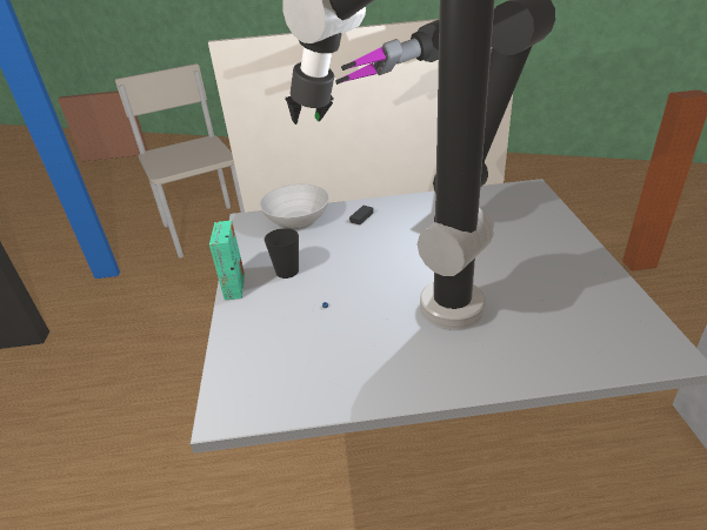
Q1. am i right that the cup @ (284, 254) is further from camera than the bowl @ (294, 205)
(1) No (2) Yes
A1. 1

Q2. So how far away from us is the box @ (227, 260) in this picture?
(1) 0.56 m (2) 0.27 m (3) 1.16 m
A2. 3

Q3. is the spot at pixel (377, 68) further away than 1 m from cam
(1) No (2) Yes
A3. 2

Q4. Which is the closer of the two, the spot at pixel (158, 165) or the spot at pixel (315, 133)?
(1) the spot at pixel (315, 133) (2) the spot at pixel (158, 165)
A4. 1

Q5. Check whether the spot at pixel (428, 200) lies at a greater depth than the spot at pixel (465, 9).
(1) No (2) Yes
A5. 2

